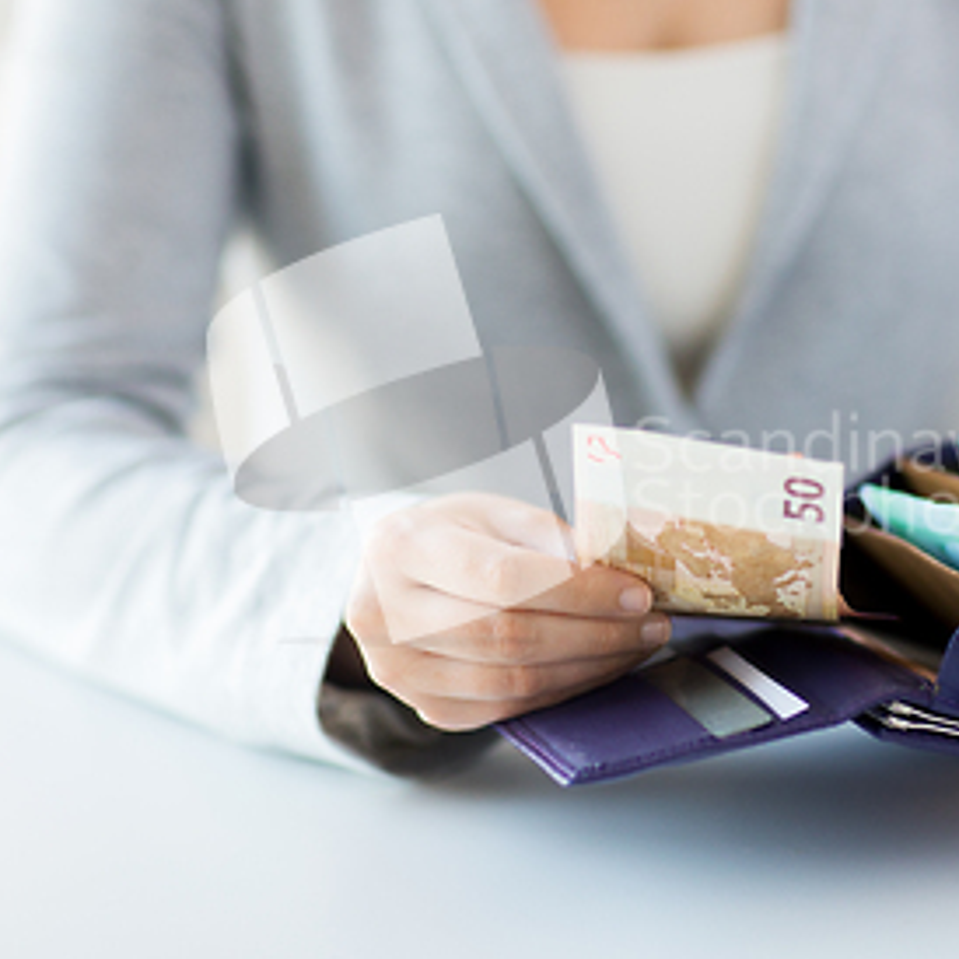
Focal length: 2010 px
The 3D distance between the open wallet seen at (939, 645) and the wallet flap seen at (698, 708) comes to 8.1 cm.
